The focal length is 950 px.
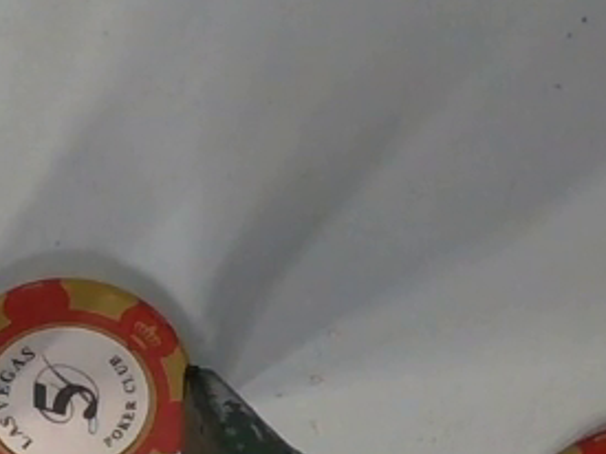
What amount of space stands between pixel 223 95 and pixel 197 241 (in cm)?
2.2

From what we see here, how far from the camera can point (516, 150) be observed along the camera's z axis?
0.15 metres

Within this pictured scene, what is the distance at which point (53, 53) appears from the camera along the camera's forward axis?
0.418 ft

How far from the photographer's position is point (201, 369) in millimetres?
142

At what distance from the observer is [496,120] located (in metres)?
0.14

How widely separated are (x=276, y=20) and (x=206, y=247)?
0.111 feet

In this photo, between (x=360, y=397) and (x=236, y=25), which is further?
(x=360, y=397)

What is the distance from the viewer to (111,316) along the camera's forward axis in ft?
0.46

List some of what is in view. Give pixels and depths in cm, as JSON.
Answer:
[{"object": "chip", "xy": [67, 393], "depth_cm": 14.2}]

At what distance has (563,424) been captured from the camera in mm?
166

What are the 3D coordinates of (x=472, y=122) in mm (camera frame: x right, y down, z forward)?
(23, -15, 144)

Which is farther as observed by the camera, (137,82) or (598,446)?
(598,446)

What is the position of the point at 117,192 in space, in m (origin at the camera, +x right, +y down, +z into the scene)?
(-0.027, -0.005, 0.136)

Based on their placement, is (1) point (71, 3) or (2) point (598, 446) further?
(2) point (598, 446)

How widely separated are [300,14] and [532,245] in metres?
0.05

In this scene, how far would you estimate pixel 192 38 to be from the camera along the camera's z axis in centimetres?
13.1

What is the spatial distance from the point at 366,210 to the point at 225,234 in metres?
0.02

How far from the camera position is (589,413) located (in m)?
0.17
